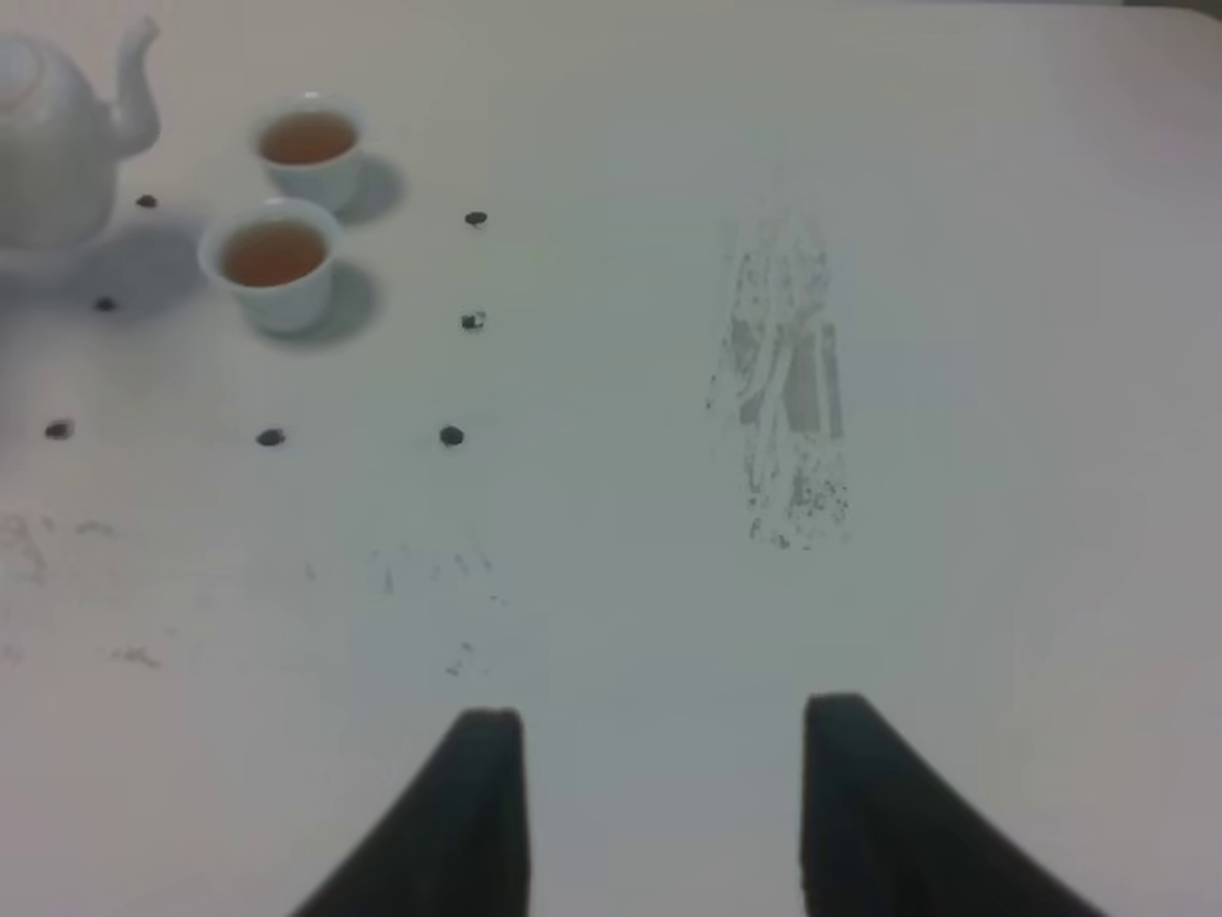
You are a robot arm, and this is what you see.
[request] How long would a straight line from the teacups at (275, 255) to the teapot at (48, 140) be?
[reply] Approx. 9.6 centimetres.
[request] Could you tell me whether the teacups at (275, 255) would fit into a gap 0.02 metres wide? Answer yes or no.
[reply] No.
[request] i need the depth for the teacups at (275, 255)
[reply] Approx. 50.8 centimetres.
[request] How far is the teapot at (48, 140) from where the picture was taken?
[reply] Approx. 45.0 centimetres.
